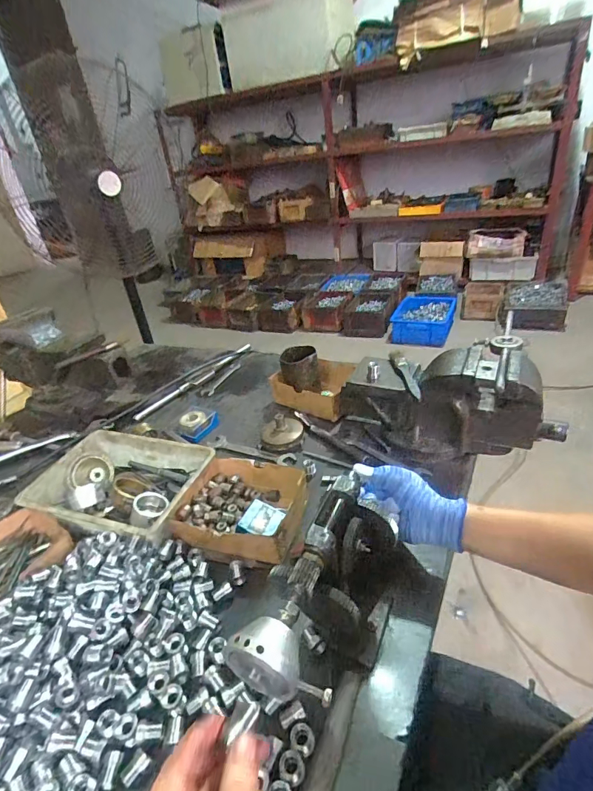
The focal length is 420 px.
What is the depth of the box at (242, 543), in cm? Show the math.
Endpoints: (169, 520), (303, 519)
True size ≈ 19.4 cm
Size in pixels = sqrt((303 - 169)^2 + (520 - 519)^2) = 134 px
Distance from the camera = focal length * true size / size in pixels = 420 * 19.4 / 134 = 60.8 cm
